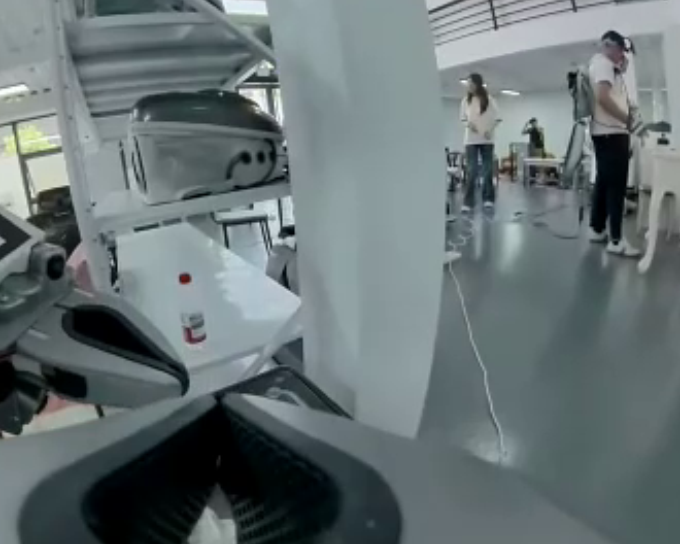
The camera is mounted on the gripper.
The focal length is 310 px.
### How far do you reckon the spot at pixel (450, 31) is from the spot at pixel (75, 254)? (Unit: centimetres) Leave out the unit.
733.4

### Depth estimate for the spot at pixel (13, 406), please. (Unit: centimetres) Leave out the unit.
12.2

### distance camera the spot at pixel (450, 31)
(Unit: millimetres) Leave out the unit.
5485

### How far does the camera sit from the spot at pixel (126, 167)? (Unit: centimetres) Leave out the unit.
418.1

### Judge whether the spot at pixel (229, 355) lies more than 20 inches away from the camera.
yes

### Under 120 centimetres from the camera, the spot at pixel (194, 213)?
yes

